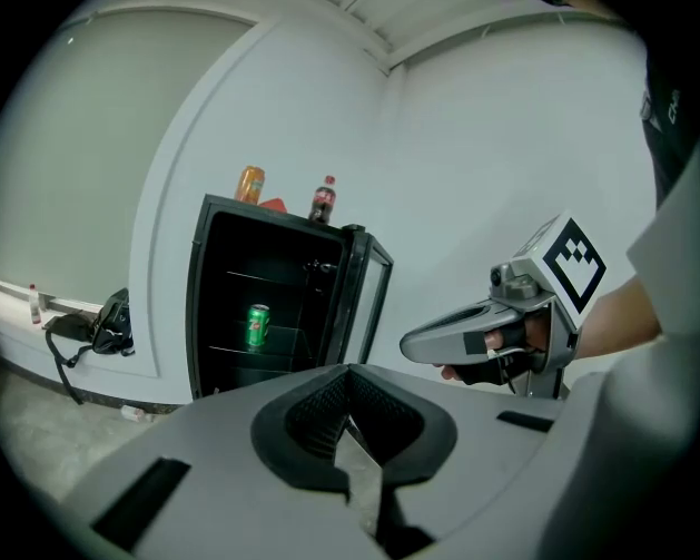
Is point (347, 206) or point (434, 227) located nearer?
point (434, 227)

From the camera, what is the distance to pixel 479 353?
10.3 cm

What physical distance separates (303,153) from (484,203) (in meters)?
0.829

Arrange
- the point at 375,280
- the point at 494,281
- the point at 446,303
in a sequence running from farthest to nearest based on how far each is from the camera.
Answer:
the point at 375,280
the point at 446,303
the point at 494,281

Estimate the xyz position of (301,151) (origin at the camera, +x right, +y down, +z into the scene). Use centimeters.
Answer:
(-24.2, -63.1, 69.2)

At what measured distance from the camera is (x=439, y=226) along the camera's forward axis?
2.015 ft

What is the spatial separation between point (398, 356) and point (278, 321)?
1.742 feet

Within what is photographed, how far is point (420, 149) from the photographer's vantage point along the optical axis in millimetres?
703

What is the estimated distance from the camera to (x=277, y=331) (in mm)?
620

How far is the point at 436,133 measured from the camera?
0.631m

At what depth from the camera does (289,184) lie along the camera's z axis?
69.4 cm

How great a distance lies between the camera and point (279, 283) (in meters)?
0.650

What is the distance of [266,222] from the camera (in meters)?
0.353

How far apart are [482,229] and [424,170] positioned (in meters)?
0.410

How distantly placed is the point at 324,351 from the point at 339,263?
0.243 metres

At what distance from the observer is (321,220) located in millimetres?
455

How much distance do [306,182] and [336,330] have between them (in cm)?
69.9

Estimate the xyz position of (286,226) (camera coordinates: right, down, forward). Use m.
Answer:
(-0.149, -0.126, 0.371)

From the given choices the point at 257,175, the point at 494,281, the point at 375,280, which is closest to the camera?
the point at 494,281

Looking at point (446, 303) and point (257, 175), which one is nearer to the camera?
point (257, 175)

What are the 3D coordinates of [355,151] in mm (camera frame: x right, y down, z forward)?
(31, -739, 830)

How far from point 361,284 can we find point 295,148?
0.767m

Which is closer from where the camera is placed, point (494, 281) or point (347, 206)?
point (494, 281)
